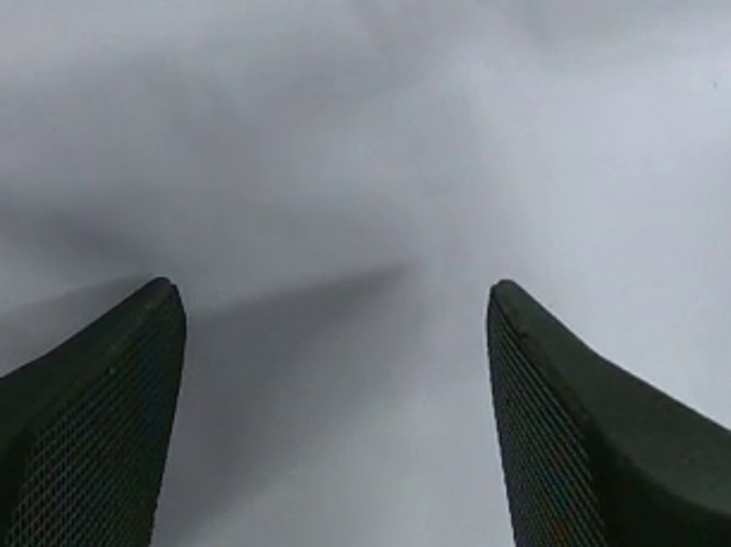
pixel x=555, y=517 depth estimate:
94 mm.
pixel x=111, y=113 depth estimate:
136 mm.
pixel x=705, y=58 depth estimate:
175 mm.
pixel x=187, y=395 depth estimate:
166 mm.
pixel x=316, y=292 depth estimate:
169 mm.
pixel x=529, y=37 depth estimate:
159 mm.
